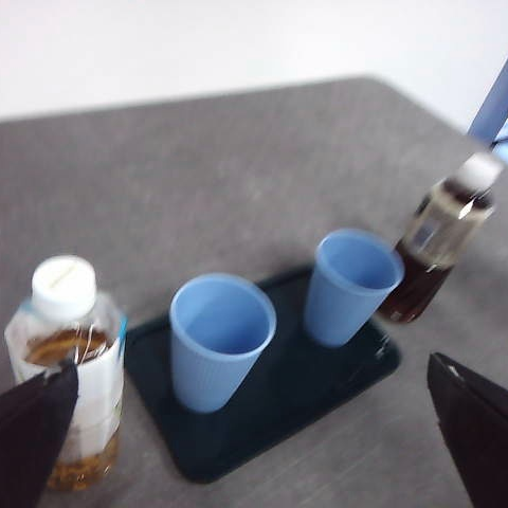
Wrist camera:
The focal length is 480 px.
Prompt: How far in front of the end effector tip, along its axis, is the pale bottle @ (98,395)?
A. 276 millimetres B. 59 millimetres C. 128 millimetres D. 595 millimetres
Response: C.

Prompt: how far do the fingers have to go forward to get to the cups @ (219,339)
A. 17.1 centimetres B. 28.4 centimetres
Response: B.

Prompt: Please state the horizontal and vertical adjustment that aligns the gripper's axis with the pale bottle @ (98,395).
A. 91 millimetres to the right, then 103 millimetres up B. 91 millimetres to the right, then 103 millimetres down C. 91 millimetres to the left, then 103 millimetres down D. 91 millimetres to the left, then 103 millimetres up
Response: C.

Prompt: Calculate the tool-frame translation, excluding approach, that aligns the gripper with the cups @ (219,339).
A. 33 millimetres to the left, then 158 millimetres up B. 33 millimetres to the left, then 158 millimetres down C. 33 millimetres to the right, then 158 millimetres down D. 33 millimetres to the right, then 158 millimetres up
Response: B.

